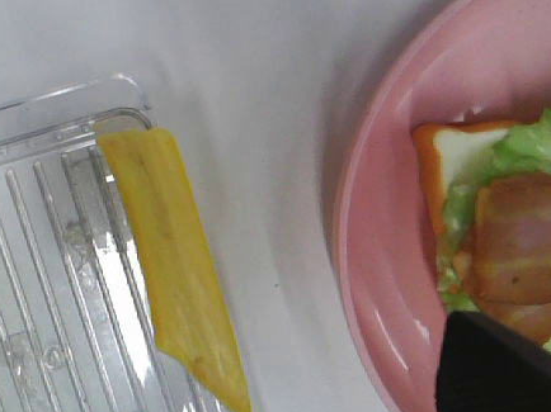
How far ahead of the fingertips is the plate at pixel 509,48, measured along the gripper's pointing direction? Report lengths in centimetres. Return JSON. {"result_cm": 13.7}
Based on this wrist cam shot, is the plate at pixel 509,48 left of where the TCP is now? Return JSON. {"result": false}
